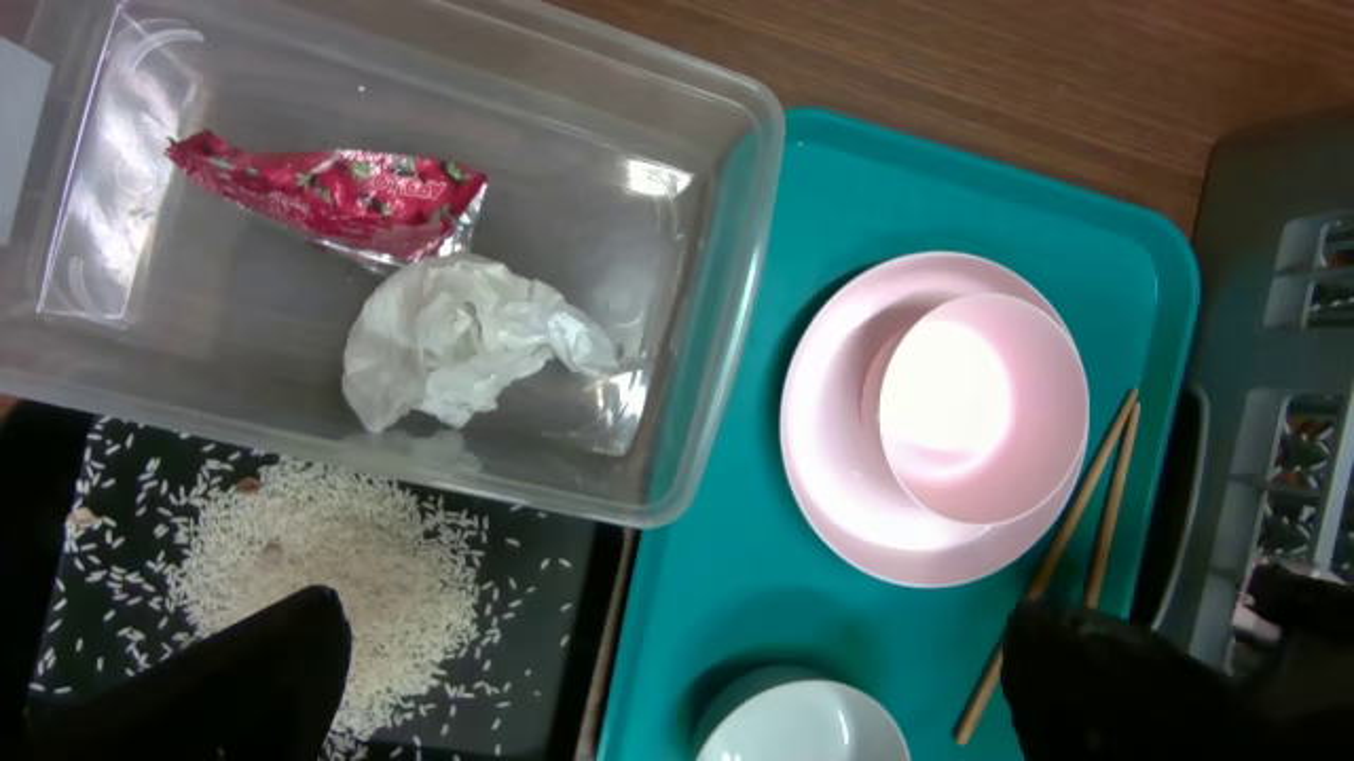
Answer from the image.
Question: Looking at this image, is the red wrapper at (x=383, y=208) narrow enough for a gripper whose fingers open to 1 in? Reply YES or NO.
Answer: NO

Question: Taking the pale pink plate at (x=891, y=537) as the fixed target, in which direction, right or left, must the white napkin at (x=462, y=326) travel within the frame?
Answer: Right

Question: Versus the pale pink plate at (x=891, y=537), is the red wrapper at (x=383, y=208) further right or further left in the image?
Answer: Left

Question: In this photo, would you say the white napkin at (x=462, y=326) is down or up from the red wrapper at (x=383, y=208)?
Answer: Down

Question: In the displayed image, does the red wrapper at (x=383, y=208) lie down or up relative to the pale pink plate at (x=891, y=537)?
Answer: Up

